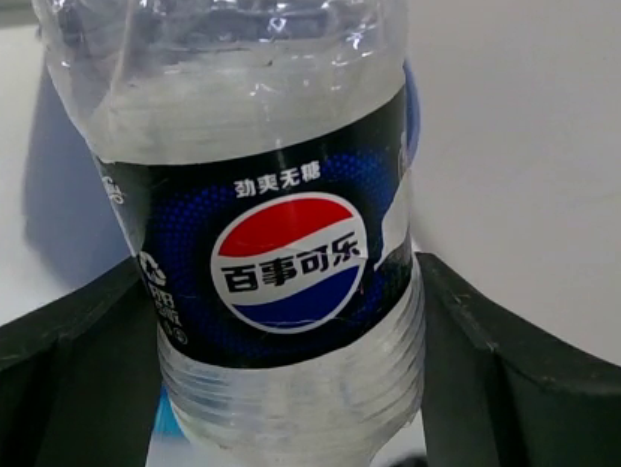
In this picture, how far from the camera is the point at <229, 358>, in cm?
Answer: Looks like 10.6 centimeters.
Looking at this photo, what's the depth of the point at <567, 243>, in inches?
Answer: I'd say 24.0 inches.
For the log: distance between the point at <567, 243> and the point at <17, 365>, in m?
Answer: It comes to 0.616 meters.
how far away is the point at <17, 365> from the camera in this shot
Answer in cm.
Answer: Depth: 7.5 centimeters.
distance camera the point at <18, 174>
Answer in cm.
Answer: Somewhere near 52.2 centimeters.
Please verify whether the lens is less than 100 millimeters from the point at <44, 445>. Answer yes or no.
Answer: yes
